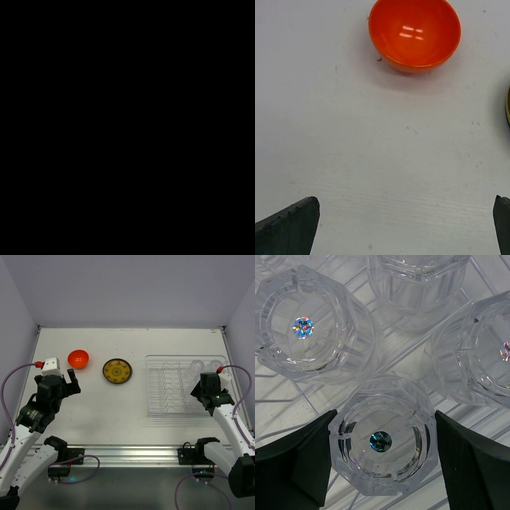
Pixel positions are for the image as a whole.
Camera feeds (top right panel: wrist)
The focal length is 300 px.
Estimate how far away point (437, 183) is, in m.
0.371
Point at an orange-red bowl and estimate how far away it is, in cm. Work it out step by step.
Location: (414, 27)
Endpoints: (368, 28), (460, 28)
Span in the image = 460 - 368 = 92 px
Real span: about 11.2 cm
Distance from the camera = focal length * real span / span in the image = 300 * 11.2 / 92 = 36.5 cm
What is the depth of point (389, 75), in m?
0.398
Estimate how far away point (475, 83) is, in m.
0.411
